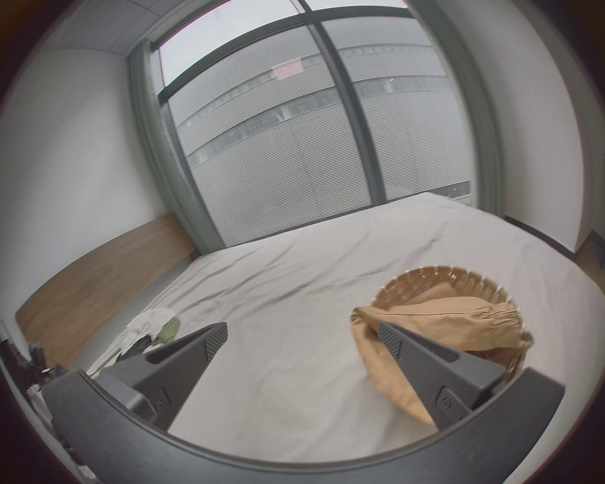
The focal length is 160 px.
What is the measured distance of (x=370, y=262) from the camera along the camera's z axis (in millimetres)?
518

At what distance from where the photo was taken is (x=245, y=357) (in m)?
0.341

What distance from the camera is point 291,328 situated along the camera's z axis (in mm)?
390

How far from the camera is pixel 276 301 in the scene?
0.502 m

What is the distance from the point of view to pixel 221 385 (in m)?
0.279

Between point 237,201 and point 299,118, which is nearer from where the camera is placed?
point 299,118

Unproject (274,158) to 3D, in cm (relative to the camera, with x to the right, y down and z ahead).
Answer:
(-19.9, -63.1, 113.1)

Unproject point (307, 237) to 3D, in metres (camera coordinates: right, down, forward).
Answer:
(0.034, -0.034, 0.948)

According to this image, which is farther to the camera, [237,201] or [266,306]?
[237,201]

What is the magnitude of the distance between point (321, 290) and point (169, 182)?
144.9 cm

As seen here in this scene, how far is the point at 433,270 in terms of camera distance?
0.283 m

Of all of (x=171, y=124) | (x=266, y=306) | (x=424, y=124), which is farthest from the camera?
(x=171, y=124)

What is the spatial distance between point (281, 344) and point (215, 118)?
61.40 inches

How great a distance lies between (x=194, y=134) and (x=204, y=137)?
4.43 inches

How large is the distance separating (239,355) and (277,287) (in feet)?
0.864

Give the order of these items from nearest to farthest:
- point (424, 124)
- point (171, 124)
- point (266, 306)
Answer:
point (266, 306) < point (424, 124) < point (171, 124)

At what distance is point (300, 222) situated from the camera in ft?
4.250

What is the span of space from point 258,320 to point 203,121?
5.057 feet

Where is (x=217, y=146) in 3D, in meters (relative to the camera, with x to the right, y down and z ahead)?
(-0.688, -0.784, 1.124)

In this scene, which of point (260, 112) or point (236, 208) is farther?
point (236, 208)

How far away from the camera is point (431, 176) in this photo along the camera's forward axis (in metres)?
0.937

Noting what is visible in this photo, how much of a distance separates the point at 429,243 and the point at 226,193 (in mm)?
1406

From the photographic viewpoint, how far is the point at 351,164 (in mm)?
1097
